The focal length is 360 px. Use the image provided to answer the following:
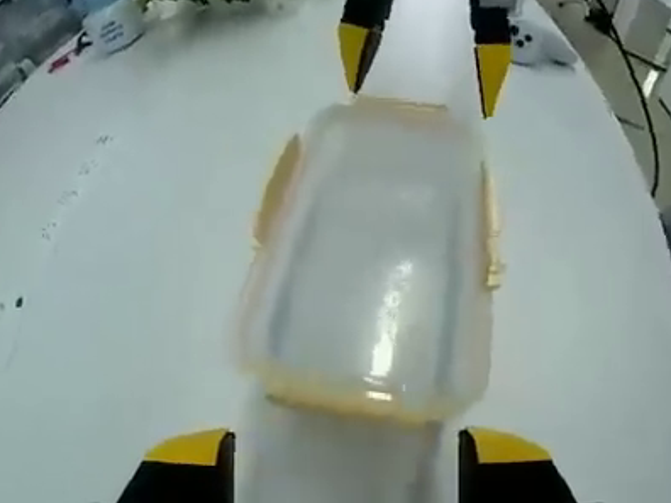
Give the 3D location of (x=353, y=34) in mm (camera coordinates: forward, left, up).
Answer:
(196, -9, 137)

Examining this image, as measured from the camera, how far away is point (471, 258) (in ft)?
0.763

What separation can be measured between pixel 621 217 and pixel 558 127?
0.119m

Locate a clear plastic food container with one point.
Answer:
[378,254]

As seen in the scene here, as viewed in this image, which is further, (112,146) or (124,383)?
(112,146)

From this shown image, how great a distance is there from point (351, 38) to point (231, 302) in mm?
186

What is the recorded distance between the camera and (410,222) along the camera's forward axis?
0.250m

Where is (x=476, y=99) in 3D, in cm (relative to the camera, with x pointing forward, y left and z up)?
(33.1, -14.5, 16.1)

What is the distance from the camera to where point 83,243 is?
0.264m

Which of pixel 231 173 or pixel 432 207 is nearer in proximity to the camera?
pixel 432 207

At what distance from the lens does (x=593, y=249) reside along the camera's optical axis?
229 millimetres

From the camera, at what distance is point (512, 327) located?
0.671 feet

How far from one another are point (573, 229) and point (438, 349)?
0.507ft

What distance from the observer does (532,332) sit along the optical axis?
20.1 cm

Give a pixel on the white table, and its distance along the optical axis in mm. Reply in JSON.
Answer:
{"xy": [80, 246], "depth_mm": 262}

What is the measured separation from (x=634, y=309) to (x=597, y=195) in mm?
112

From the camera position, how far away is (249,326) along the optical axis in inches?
8.54

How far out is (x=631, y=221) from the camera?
242 mm

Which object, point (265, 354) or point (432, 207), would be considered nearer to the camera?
point (265, 354)
